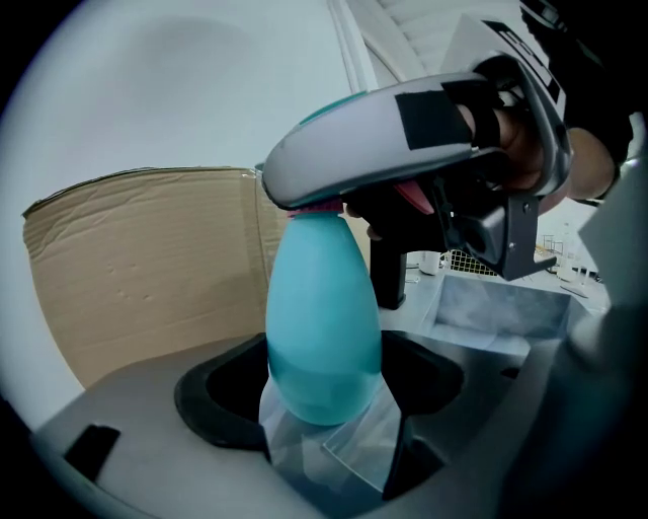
Question: please estimate depth for pixel (227, 232)
Answer: About 154mm

Question: i need the depth for the teal spray bottle @ (322, 323)
Answer: About 61mm

Question: Estimate the camera's range to pixel (303, 210).
Answer: About 67mm

Question: Estimate the camera's range to pixel (280, 292).
Answer: About 67mm

Question: Is pixel (339, 307) farther from the camera than pixel (185, 275), or is it the other way around?
Answer: Pixel (185, 275)

Question: What distance separates pixel (282, 371) from the camera?
Answer: About 67mm

